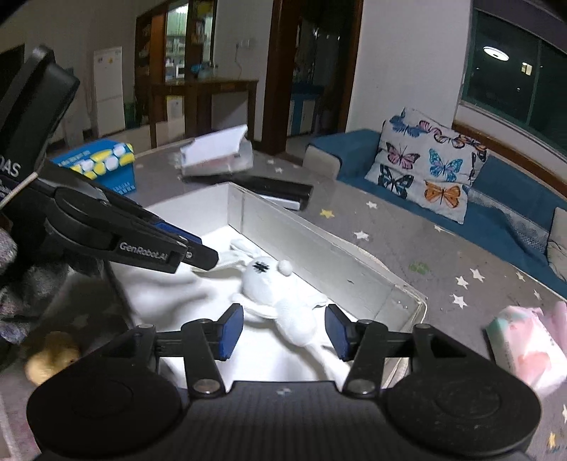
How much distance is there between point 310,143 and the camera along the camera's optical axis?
121.1 cm

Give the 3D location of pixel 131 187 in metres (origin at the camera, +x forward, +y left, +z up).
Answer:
(0.438, 0.292, 0.115)

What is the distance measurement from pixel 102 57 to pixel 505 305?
15.275 ft

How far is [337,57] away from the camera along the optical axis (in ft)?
9.86

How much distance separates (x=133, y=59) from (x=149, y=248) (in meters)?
4.87

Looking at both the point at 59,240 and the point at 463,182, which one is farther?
the point at 463,182

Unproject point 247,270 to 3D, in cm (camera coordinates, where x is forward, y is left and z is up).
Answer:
(25.5, 3.6, -2.3)

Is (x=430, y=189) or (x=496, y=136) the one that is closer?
(x=430, y=189)

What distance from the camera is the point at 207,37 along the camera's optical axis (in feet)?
7.79

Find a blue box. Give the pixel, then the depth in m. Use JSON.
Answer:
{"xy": [102, 163], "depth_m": 0.357}

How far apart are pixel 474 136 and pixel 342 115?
3.371 ft

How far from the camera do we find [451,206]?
116.8cm

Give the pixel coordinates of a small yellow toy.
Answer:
[49,358]

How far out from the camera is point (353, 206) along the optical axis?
47.7 centimetres

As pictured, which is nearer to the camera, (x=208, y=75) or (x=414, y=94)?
(x=414, y=94)

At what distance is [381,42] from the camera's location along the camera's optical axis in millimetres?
1333

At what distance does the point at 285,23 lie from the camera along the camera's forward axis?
1743mm

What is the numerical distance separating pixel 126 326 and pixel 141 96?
179.55 inches

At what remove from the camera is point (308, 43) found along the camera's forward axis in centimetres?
282.9
